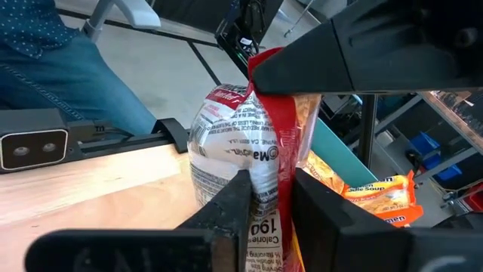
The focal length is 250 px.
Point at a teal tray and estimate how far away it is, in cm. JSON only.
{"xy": [329, 147], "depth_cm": 44.6}
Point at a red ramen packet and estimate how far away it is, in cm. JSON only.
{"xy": [252, 128], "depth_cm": 9.9}
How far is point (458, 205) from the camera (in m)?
3.052
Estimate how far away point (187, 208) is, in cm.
27.7
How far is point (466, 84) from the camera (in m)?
0.081
